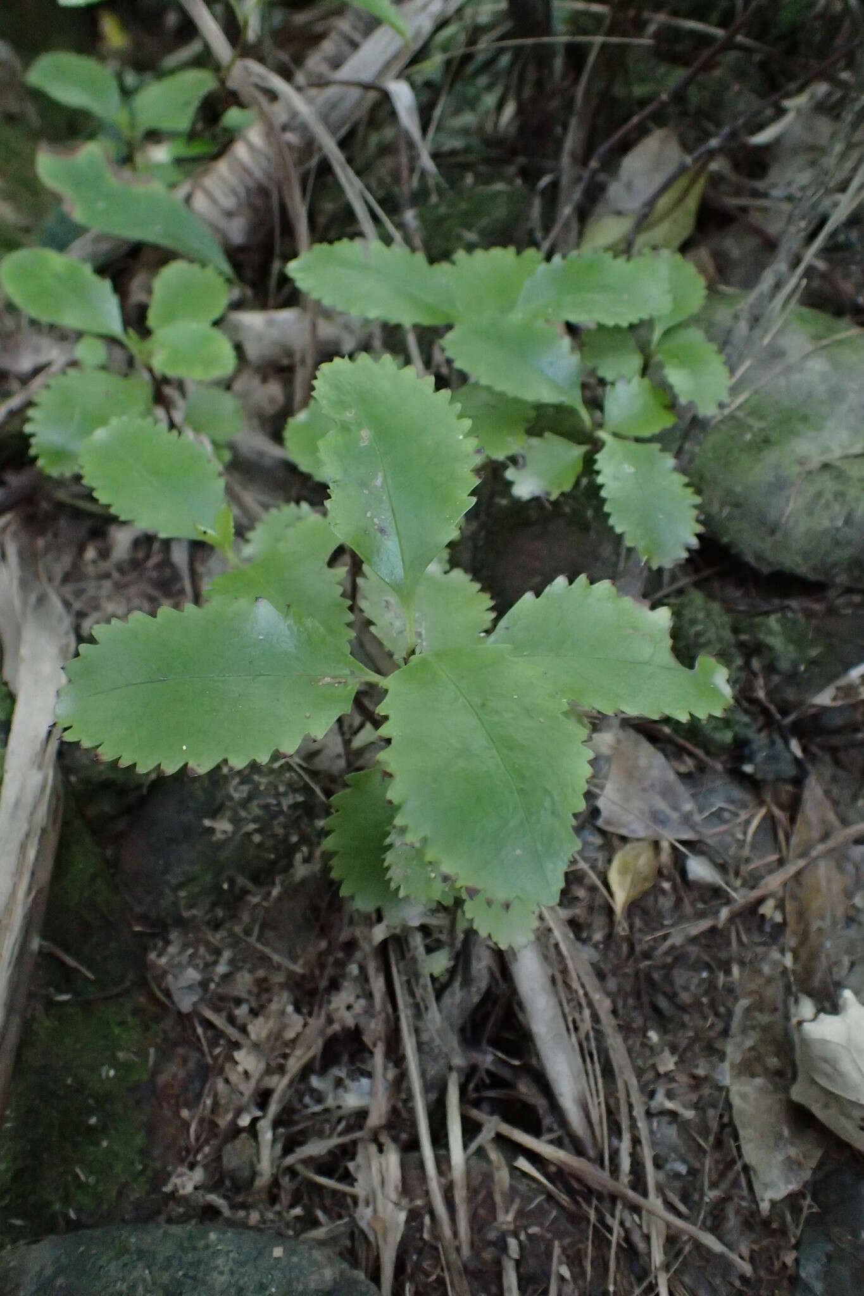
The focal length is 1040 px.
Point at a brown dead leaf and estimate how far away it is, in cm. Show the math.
Location: (768, 1091)
Opposite edges: (753, 967), (778, 1200)
Apparent size = √((778 - 753)² + (1200 - 967)²) = 234 px
True size ≈ 6.2 cm
Distance = focal length · true size / apparent size = 1040 · 6.2 / 234 = 27.6 cm
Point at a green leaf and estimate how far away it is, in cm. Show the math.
Location: (205, 686)
Opposite edges: (57, 701), (360, 672)
Apparent size = √((360 - 57)² + (701 - 672)²) = 304 px
True size ≈ 6.8 cm
Distance = focal length · true size / apparent size = 1040 · 6.8 / 304 = 23.3 cm
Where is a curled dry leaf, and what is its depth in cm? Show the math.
Location: (632, 874)
Opposite edges: (616, 916), (647, 841)
Apparent size = √((647 - 616)² + (916 - 841)²) = 81 px
True size ≈ 2.4 cm
Distance = focal length · true size / apparent size = 1040 · 2.4 / 81 = 30.8 cm
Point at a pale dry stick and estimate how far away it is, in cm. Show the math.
Location: (610, 1186)
Opposite edges: (463, 1105), (750, 1266)
Apparent size = √((750 - 463)² + (1266 - 1105)²) = 329 px
True size ≈ 8.4 cm
Distance = focal length · true size / apparent size = 1040 · 8.4 / 329 = 26.6 cm
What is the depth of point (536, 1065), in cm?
28.2
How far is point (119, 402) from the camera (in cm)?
33.6
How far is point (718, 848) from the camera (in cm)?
30.8
